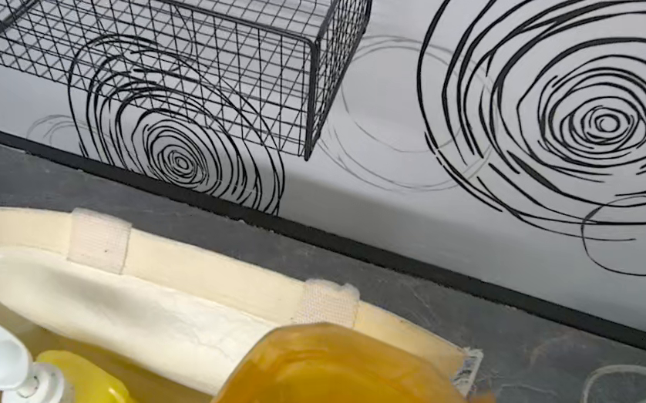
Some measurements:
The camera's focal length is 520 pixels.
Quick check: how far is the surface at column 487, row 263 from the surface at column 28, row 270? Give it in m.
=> 0.502
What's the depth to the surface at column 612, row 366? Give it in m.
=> 0.580
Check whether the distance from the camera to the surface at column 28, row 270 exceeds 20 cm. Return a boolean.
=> True
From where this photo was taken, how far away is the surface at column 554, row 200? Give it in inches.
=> 21.5
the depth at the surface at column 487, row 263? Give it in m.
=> 0.642
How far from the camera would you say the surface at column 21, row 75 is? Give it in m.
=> 0.693
